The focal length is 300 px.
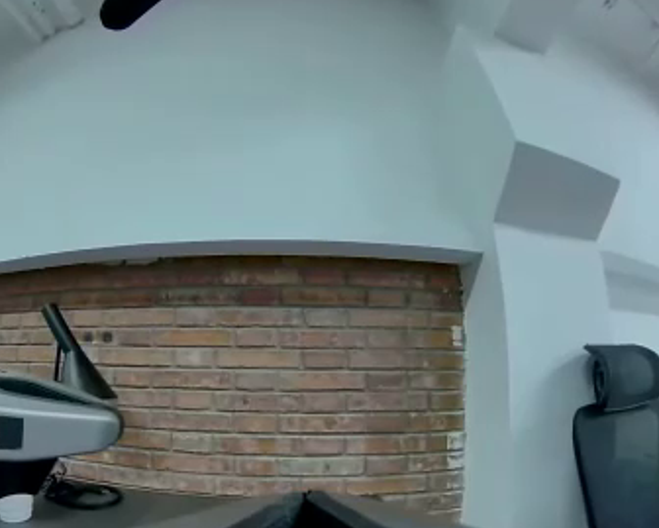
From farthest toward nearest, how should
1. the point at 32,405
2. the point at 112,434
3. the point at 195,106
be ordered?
the point at 195,106
the point at 112,434
the point at 32,405

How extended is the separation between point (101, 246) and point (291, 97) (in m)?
0.72

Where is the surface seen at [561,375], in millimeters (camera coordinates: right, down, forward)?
(609, 249, 628)

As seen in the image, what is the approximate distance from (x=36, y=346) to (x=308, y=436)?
3.115 ft

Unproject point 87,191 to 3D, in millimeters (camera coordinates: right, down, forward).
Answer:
(-714, -262, 760)

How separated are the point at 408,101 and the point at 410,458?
1.11m

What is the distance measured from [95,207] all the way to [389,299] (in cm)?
90.1

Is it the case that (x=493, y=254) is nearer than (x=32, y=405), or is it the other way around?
(x=32, y=405)

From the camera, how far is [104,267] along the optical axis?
81.3cm

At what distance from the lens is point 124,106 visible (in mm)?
896

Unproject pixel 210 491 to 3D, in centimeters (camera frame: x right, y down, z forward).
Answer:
(-32.5, 60.3, 60.9)

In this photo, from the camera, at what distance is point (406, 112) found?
3.140 feet

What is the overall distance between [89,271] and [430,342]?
1.09 meters

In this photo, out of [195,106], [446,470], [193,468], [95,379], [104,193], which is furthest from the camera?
[195,106]

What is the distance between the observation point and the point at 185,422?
0.67 metres

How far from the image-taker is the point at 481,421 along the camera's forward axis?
2.237 ft

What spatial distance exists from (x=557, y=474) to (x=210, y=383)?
3.172 ft

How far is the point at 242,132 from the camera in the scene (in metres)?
0.86

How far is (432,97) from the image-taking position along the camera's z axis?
100.6cm

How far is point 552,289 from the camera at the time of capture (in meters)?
0.71

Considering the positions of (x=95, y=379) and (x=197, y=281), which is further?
(x=197, y=281)

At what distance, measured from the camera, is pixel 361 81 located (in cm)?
99.5

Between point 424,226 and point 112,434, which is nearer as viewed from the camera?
point 112,434
